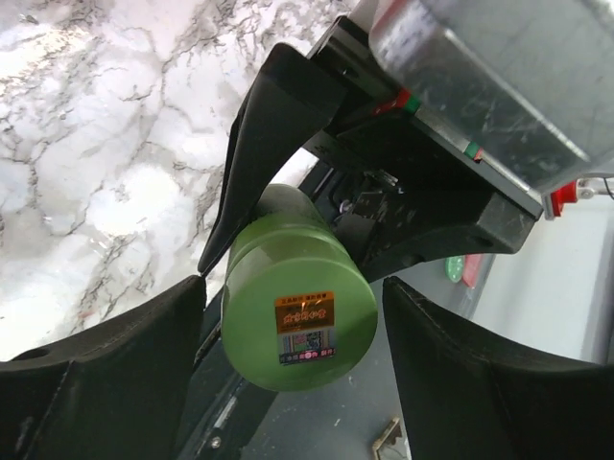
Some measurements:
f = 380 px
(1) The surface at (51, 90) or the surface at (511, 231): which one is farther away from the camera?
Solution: The surface at (51, 90), it's more distant.
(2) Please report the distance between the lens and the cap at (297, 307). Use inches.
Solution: Looks like 4.5 inches.
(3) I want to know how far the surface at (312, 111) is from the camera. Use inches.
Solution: Around 3.7 inches.
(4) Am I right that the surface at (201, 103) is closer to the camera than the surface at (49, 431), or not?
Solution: no
